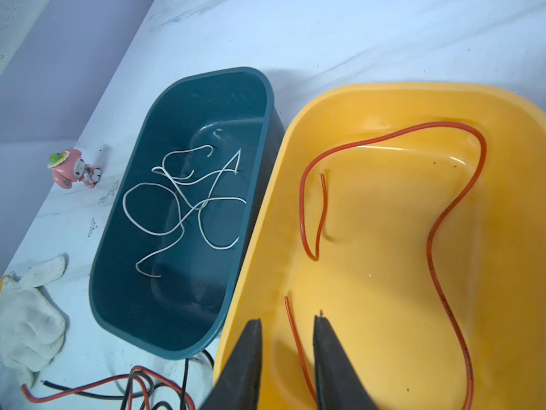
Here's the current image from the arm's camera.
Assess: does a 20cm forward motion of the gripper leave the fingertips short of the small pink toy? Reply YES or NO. YES
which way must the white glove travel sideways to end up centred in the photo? Right
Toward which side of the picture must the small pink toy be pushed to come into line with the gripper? Right
